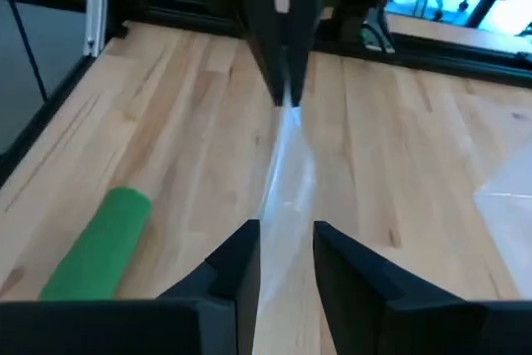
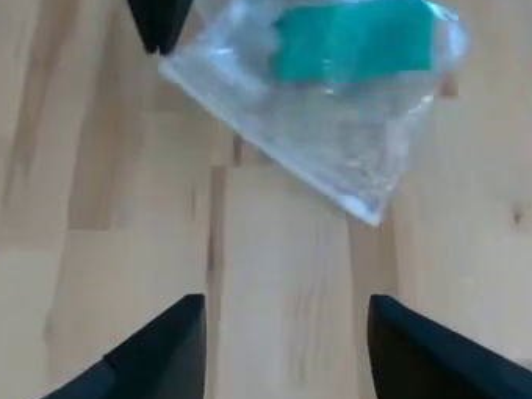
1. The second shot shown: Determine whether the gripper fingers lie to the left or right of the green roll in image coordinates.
Left.
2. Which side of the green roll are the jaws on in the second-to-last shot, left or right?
Right.
